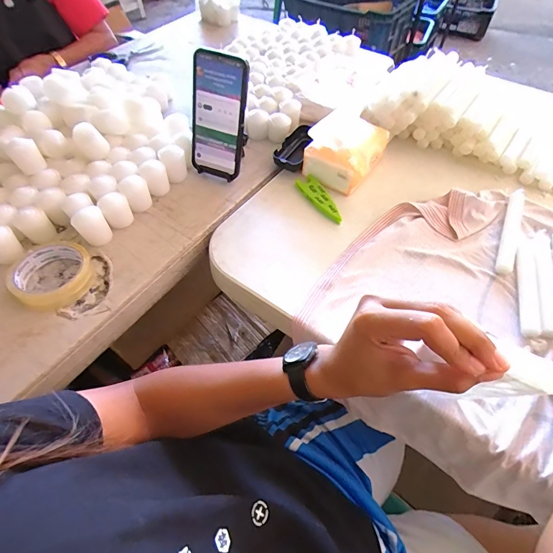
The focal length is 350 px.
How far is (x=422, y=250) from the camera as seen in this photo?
0.49 metres

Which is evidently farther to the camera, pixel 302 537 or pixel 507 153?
pixel 507 153

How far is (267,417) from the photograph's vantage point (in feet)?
1.64

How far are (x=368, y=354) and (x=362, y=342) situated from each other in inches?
0.40

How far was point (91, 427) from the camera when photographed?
29.6cm

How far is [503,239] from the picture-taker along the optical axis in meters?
0.49

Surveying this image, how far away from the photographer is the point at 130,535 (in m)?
0.21

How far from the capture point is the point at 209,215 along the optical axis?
20.64 inches

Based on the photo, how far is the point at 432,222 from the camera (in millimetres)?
512

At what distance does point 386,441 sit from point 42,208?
22.59 inches

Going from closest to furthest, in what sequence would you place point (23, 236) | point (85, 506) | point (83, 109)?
point (85, 506) < point (23, 236) < point (83, 109)

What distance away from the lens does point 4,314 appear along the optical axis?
427 mm

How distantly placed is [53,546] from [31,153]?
522mm

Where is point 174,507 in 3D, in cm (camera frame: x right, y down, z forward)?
(-7.0, 16.0, 24.4)

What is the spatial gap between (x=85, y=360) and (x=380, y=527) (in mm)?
403

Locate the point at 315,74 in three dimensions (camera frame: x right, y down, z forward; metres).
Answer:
(0.077, -0.400, 0.701)

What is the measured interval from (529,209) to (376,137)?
9.88 inches

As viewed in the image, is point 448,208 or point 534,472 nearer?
point 534,472

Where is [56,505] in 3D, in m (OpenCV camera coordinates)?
(-0.127, 0.132, 0.204)

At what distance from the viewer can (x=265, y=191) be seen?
564mm

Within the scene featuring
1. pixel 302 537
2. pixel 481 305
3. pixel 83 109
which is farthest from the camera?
pixel 83 109

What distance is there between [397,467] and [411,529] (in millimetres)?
75

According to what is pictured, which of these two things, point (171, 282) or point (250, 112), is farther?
point (250, 112)
